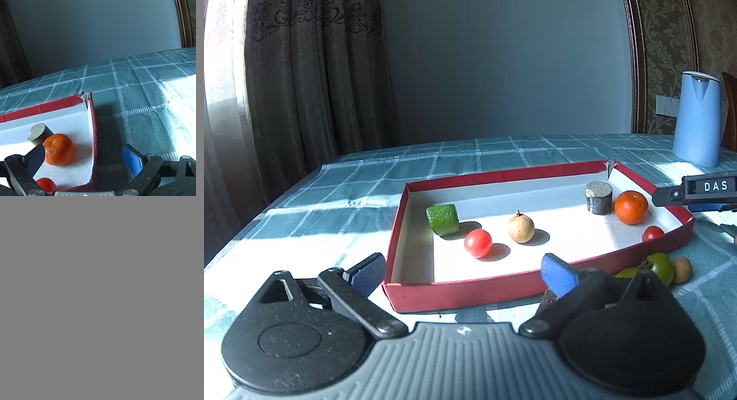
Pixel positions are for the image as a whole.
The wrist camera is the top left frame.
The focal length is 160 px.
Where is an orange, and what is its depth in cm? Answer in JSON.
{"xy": [60, 149], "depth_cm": 18.8}
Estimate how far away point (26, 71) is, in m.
1.339
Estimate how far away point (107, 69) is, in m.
0.491
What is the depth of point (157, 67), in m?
0.410
